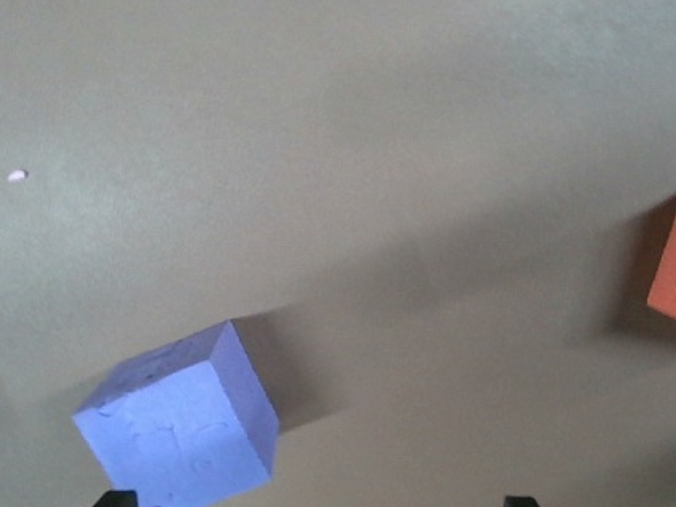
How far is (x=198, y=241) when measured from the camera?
0.975 ft

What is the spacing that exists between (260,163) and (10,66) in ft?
0.38

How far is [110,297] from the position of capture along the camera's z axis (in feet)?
0.99

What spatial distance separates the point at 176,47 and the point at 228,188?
0.07 meters

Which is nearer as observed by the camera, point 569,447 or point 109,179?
point 109,179

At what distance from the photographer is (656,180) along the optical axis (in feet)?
0.97

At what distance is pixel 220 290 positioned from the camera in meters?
0.30

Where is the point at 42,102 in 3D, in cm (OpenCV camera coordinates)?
(-13.2, -6.7, 28.5)

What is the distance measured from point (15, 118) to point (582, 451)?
0.33 metres

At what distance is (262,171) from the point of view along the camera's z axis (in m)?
0.29

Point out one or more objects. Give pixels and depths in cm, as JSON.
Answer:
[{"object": "purple block", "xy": [179, 429], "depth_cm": 25.1}]

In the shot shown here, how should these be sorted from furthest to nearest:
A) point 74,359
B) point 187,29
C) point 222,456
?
point 74,359, point 187,29, point 222,456

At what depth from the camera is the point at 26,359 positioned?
0.30 m

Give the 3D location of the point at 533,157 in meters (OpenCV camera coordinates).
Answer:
(0.093, -0.046, 0.294)

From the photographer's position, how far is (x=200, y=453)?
253 mm

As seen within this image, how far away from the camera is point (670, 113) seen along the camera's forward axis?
0.29 meters

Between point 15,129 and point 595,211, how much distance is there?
0.899 feet

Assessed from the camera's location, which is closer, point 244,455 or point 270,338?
point 244,455
